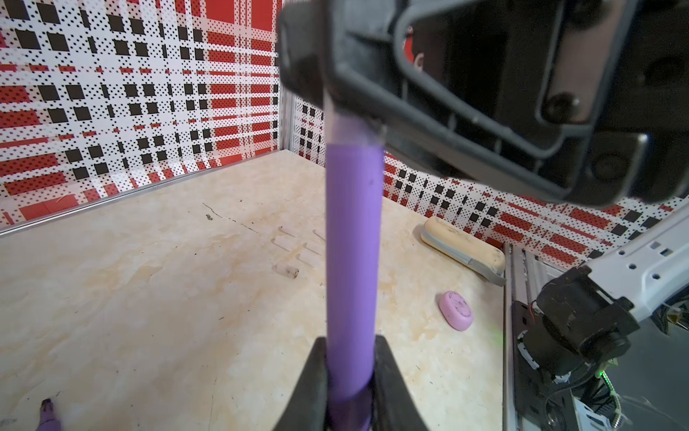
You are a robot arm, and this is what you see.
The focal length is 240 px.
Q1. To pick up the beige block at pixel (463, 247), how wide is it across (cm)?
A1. 6 centimeters.

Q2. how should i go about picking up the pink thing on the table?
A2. grip it gently by its sides, since its rounded shape could slip.

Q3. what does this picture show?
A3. it's a gripper's close-up view of a purple stick-like object above a pale table, with a few small items around and checked panels behind.

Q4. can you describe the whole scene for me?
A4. a dark gripper is in the foreground with a long purple stick-like object running down the middle of the view, over a pale, lightly stained tabletop. a pink rounded object and a cream-coloured object sit on the right side of the table, and part of another purple item pokes in at the lower left. red, white and black checked panels stand around the back, and there's some robot hardware with cables on the right.

